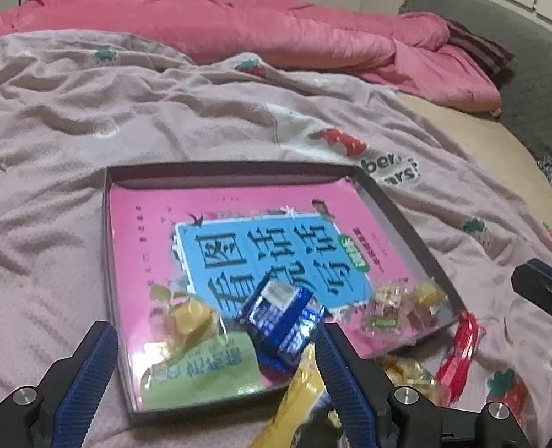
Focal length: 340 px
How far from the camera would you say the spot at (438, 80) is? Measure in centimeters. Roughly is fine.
107cm.

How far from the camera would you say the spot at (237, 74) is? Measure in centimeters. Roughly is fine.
55cm.

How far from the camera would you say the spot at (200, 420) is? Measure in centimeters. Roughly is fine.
18cm.

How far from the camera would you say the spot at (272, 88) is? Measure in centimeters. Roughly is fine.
53cm.

